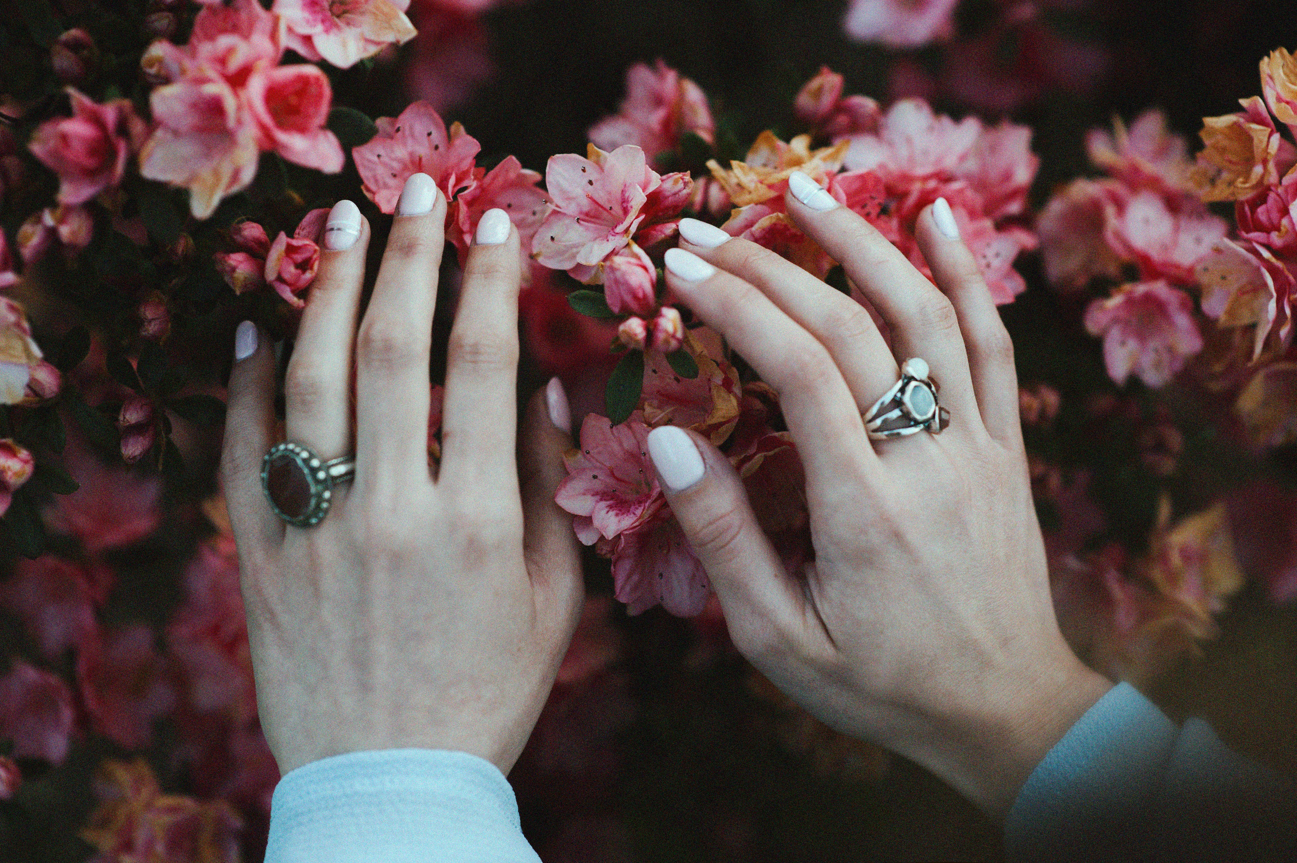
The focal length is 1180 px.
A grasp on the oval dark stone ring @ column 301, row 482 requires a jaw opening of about 0.024 meters.
